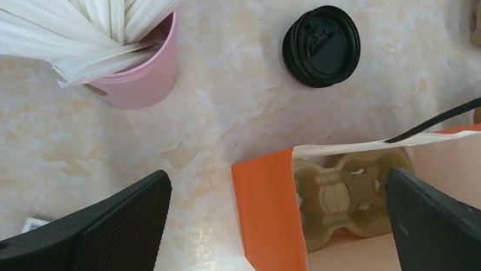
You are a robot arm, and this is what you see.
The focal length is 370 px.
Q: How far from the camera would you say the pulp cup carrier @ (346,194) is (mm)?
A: 458 mm.
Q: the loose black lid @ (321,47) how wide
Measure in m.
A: 0.101 m.
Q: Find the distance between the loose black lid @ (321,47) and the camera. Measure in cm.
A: 45.5 cm.
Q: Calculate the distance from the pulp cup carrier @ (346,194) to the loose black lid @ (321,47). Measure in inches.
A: 7.2 in.
